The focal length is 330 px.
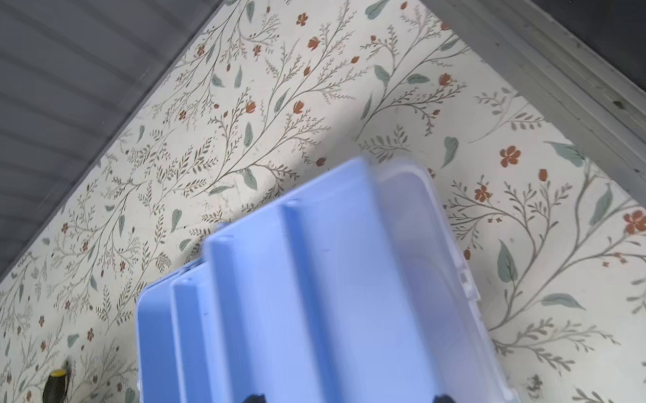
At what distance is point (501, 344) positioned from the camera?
0.782ft

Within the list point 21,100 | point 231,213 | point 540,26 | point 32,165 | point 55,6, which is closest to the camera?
point 540,26

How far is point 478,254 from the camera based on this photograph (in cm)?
26.2

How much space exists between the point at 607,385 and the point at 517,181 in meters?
0.149

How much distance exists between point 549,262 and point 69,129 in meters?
0.687

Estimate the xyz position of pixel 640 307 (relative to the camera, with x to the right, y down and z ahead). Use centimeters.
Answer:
(21.6, 6.8, 20.2)

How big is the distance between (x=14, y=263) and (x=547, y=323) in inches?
33.88

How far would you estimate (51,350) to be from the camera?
53.9cm

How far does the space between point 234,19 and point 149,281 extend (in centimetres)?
35.7

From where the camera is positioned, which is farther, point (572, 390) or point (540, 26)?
point (540, 26)

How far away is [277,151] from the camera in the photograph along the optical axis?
39.7 cm

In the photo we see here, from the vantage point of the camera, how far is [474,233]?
0.876ft

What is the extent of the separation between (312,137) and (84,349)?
451 millimetres

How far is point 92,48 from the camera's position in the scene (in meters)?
0.510

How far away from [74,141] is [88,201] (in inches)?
3.92

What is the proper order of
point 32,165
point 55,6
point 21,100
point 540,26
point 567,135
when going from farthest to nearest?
point 32,165
point 21,100
point 55,6
point 540,26
point 567,135

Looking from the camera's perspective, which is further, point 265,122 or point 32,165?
point 32,165

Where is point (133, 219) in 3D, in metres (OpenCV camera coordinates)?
(-0.276, 0.027, 0.507)

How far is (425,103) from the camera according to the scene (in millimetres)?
316

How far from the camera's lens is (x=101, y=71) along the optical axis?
53.7 centimetres

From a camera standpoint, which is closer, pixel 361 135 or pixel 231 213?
pixel 361 135

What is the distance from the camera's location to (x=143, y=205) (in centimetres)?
50.2

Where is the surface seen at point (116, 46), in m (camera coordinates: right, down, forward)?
(-0.298, -0.209, 0.522)
